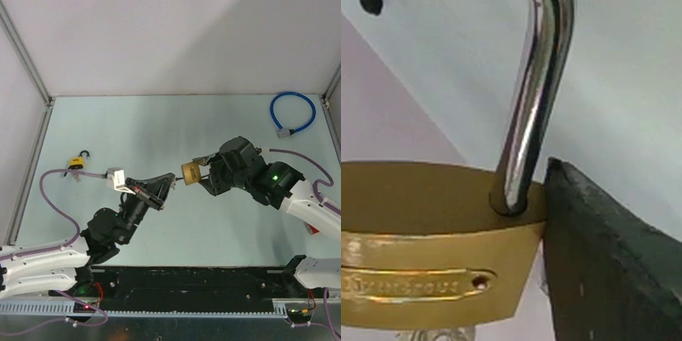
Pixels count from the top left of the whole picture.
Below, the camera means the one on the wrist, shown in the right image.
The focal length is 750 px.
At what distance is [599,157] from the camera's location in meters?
0.57

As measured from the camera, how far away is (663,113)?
1.584 feet

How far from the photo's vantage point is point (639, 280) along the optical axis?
0.09 meters

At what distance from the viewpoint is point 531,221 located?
0.14m

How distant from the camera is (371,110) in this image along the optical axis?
0.80 meters

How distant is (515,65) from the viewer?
0.57 metres

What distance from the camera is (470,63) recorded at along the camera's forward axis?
0.62m

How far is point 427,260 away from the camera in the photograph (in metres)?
0.14

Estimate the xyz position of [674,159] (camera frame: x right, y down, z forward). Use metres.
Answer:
(0.103, -0.009, 0.507)

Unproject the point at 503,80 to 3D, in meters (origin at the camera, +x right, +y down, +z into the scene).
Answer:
(-0.008, -0.072, 0.597)

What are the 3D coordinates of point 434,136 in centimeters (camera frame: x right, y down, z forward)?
(-8.8, -3.8, 82.6)

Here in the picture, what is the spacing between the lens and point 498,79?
60.3 centimetres
